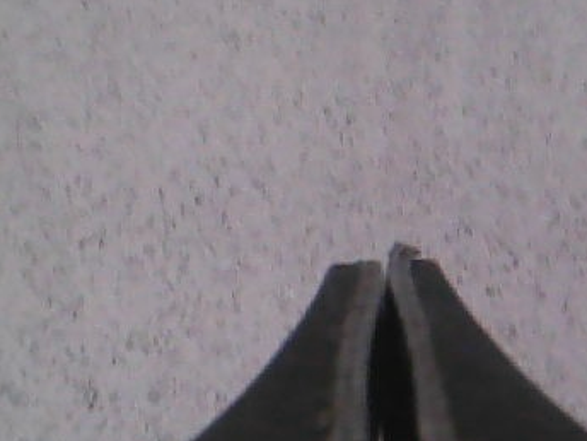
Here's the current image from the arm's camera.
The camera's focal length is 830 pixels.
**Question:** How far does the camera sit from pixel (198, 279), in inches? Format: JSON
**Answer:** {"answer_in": 12.1}

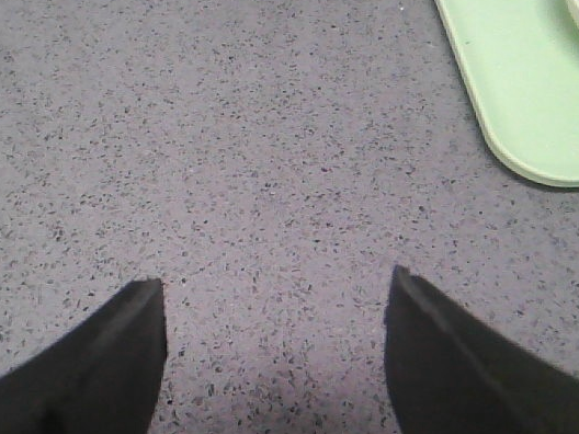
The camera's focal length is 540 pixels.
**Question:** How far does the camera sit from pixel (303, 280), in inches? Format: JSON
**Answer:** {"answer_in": 9.8}

